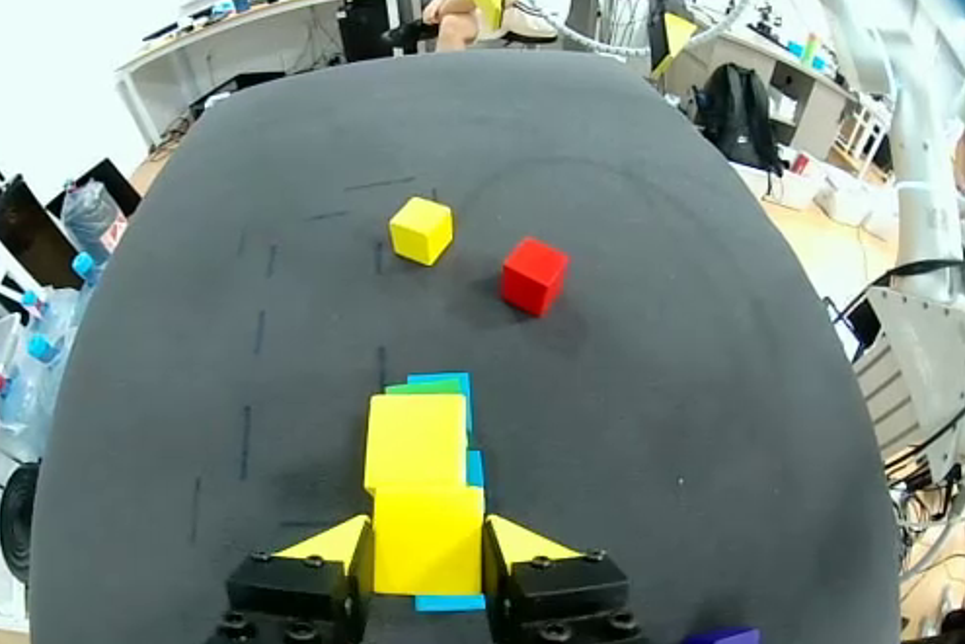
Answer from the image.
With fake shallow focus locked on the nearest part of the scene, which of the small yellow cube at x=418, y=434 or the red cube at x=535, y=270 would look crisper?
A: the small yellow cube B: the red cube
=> A
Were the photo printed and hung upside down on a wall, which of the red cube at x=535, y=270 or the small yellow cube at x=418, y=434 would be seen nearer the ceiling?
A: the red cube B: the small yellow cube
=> B
